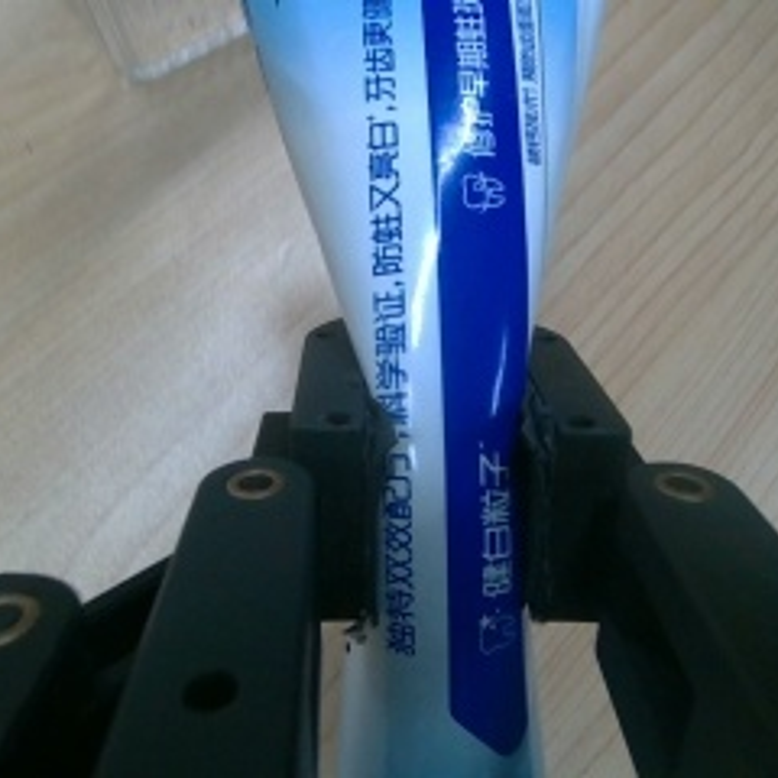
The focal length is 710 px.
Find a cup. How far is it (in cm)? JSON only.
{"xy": [170, 40], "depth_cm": 19.1}
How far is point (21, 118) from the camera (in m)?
0.184
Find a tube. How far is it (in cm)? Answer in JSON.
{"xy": [429, 244], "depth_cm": 8.5}
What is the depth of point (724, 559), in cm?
6.5
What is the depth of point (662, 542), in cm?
6.7
